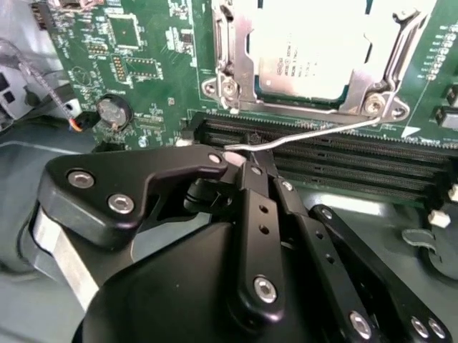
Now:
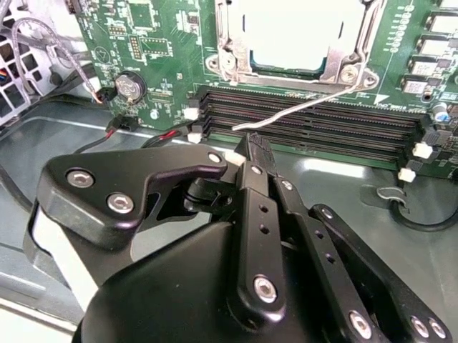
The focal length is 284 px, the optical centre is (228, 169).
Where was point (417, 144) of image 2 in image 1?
[455, 186]
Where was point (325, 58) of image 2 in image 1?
[347, 86]
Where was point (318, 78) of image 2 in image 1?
[337, 108]
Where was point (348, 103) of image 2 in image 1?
[370, 136]
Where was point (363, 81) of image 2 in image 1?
[390, 112]
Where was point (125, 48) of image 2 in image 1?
[107, 68]
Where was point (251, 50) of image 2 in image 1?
[256, 75]
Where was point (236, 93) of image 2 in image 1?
[237, 122]
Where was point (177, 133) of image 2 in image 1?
hidden
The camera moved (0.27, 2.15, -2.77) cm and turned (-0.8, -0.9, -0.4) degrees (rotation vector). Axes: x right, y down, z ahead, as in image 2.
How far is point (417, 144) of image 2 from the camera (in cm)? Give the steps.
Match in image 1: (455, 186)
Lens distortion: small
Corrected for the turn = (455, 186) rotated by (0.8, 0.9, 0.4) degrees = (462, 184)
Disparity in x = 462 − 417 = 45 px
Pixels from centre = 462 − 228 = 234 px
Depth = (focal length × move right − pixels from centre × move ahead) / disparity = (284 × 0.27 − 234 × (-2.77)) / 45 = (76.68 − (-648.18)) / 45 = 724.86 / 45 = 16.1 cm
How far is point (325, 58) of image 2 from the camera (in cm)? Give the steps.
Match in image 1: (347, 86)
Lens distortion: small
Corrected for the turn = (347, 86) rotated by (0.8, 0.9, 0.4) degrees = (353, 82)
Disparity in x = 353 − 325 = 28 px
Pixels from centre = 353 − 228 = 125 px
Depth = (focal length × move right − pixels from centre × move ahead) / disparity = (284 × 0.27 − 125 × (-2.77)) / 28 = (76.68 − (-346.25)) / 28 = 422.93 / 28 = 15.1 cm
